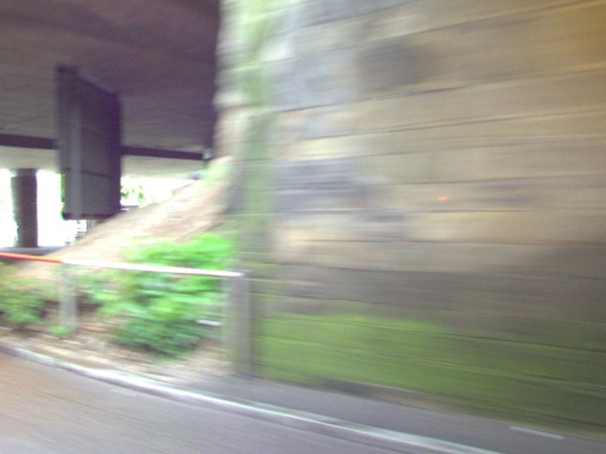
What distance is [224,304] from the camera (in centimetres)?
606

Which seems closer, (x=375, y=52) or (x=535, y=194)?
(x=535, y=194)

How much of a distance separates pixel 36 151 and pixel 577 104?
82.9 ft

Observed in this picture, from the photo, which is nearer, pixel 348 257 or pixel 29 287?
pixel 348 257

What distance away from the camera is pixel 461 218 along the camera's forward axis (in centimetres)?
479

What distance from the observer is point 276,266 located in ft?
18.4

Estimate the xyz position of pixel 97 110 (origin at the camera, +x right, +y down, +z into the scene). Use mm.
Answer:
(-4499, -2482, 13771)

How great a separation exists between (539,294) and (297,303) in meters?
1.81

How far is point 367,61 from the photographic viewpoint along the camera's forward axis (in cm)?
520

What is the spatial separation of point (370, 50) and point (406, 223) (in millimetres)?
1332

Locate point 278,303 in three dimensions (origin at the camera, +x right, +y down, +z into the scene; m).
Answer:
(-0.22, 0.64, 5.63)

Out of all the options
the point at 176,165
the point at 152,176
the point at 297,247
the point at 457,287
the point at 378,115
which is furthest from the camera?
the point at 152,176

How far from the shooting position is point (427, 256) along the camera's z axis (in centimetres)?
491

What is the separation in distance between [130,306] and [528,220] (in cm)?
395

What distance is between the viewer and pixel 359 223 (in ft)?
17.1

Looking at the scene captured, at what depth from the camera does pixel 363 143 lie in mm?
5211

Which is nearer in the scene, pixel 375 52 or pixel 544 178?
pixel 544 178

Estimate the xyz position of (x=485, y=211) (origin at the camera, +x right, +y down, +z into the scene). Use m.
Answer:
(1.22, -0.11, 4.73)

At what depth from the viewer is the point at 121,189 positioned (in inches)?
587

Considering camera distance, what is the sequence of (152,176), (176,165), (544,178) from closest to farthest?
1. (544,178)
2. (176,165)
3. (152,176)

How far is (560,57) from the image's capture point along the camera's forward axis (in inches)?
178

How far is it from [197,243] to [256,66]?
2783 mm

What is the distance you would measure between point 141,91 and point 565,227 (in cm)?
1179
